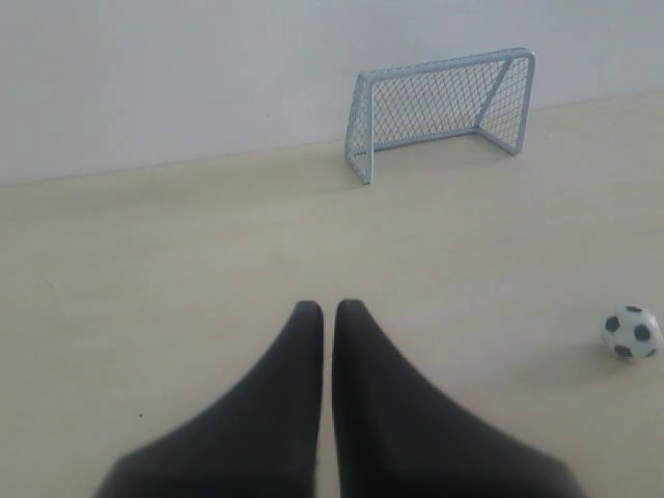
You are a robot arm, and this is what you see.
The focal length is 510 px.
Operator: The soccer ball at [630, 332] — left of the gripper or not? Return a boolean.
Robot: False
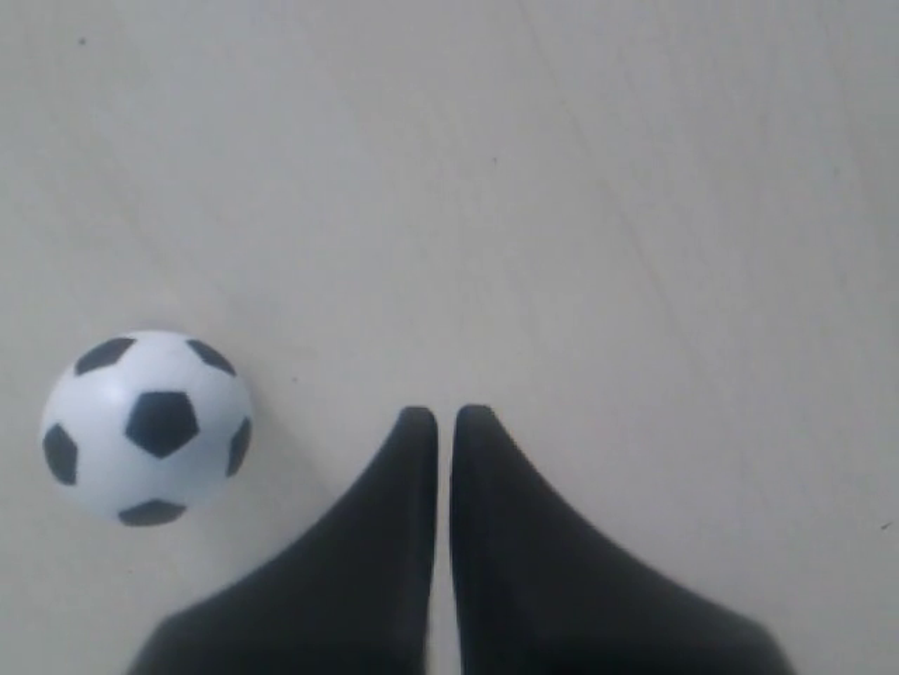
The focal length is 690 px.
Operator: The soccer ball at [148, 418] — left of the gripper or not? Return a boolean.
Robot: True
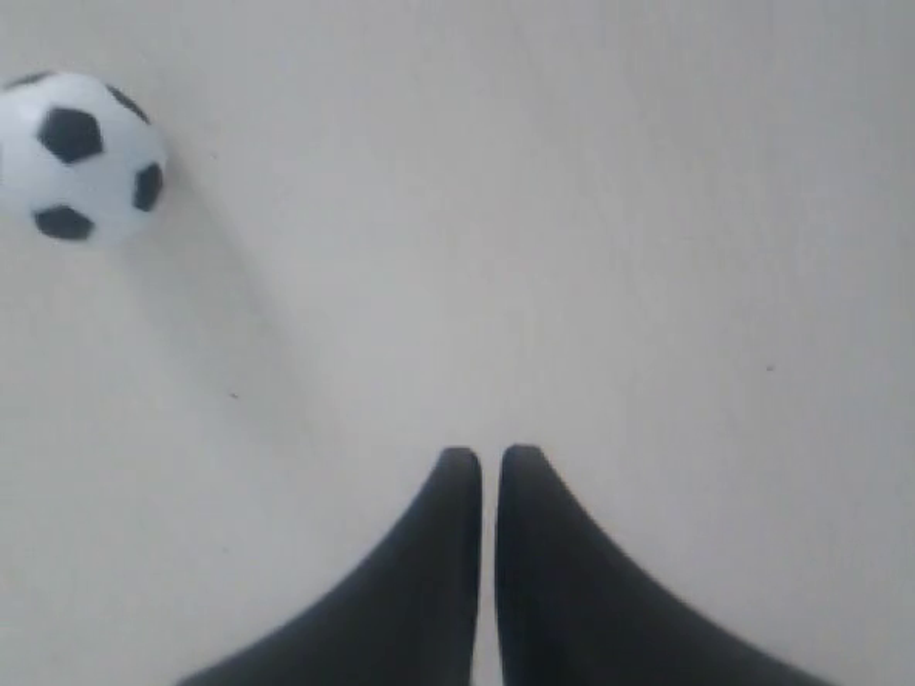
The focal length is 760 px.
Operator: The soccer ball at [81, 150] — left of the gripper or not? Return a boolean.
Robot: True
